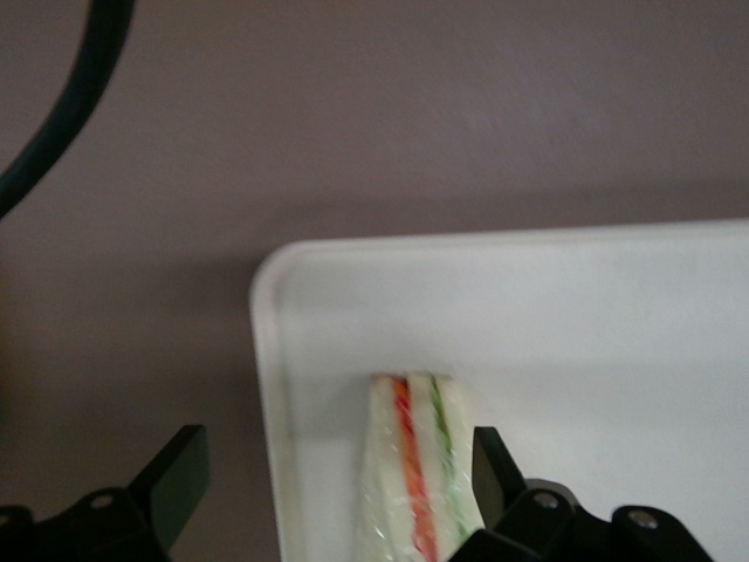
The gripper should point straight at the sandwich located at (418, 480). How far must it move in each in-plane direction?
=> Right: 31 millimeters / down: 40 millimeters
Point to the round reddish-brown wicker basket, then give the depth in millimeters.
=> Can't see any round reddish-brown wicker basket
